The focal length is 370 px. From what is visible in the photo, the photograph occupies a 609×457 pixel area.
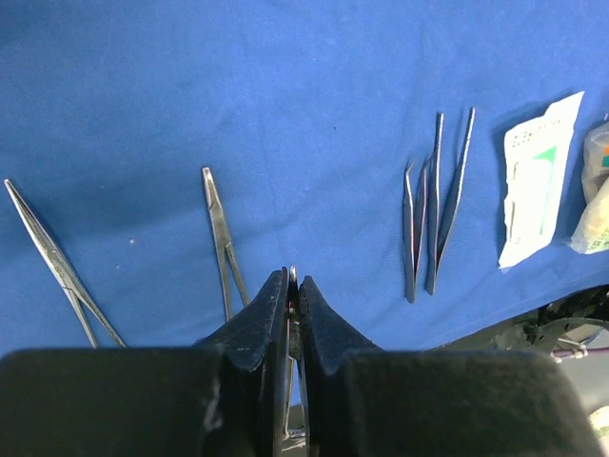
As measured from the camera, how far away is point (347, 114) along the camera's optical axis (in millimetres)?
186

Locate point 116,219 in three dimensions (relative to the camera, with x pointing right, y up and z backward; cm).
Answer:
(-8.4, 0.5, -17.2)

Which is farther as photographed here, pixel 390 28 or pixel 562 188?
pixel 562 188

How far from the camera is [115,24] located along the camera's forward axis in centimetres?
13.6

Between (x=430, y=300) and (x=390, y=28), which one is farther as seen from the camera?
(x=430, y=300)

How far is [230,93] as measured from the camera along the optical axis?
6.37 inches

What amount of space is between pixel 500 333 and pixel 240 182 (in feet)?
1.073

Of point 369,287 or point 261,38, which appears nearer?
point 261,38

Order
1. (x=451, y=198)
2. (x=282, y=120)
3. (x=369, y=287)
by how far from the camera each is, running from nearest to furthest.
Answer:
(x=282, y=120), (x=451, y=198), (x=369, y=287)

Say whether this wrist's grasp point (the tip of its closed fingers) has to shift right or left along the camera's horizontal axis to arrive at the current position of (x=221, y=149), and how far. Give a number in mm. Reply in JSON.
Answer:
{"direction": "left", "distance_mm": 34}

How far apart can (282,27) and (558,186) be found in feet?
0.751

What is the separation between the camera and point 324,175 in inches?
7.85

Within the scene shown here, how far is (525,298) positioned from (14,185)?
1.275 ft

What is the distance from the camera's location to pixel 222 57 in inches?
6.04

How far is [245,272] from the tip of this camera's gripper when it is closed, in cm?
7.2

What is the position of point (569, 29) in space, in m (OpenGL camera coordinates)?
(0.151, 0.112, -0.205)

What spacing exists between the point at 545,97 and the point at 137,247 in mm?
250

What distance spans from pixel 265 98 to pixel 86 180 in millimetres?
86

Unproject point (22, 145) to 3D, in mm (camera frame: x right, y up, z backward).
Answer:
(-108, 34, -144)

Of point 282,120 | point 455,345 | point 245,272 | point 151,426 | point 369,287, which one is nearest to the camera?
point 151,426

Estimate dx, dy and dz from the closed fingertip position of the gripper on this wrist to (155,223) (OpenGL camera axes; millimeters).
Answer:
(-67, 23, -31)

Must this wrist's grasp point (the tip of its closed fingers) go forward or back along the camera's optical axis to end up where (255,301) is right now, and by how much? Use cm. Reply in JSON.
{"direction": "back", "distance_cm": 4.3}

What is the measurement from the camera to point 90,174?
0.520ft

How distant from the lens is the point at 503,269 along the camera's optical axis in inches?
11.82

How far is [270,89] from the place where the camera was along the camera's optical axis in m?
0.167

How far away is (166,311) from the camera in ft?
0.689
